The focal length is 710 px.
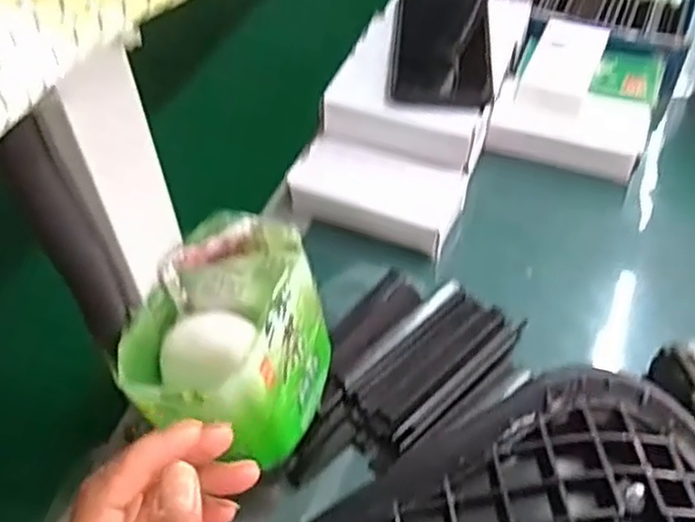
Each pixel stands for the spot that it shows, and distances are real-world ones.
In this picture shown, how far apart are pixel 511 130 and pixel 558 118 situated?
1.52 inches

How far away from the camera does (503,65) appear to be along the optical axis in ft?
2.017

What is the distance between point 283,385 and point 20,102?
0.625 ft

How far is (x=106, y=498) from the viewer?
250mm

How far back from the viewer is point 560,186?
0.614 meters

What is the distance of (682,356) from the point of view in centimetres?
41.8

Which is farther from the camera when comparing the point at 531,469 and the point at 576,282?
the point at 576,282

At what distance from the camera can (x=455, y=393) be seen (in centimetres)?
44.4

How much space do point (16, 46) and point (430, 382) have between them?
0.311 m

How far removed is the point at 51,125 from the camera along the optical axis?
10.61 inches

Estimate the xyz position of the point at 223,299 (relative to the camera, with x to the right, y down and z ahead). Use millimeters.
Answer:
(-64, 20, 369)

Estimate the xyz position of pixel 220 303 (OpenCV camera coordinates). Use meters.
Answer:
(-0.067, 0.023, 0.375)

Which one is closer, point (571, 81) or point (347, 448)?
point (347, 448)

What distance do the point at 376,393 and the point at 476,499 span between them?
0.102 metres

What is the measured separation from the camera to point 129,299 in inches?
13.51

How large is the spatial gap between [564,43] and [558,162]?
108 millimetres

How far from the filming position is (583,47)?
0.611 meters

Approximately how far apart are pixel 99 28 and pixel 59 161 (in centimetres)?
5.8

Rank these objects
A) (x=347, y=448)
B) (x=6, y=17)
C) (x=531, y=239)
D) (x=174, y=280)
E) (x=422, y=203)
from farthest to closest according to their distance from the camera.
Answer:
(x=531, y=239) > (x=422, y=203) > (x=347, y=448) > (x=174, y=280) > (x=6, y=17)

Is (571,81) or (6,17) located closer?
(6,17)

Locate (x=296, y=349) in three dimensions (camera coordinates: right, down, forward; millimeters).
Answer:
(-27, 46, 367)

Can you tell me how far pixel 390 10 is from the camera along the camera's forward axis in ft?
2.086

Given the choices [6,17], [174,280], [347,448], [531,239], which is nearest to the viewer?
[6,17]
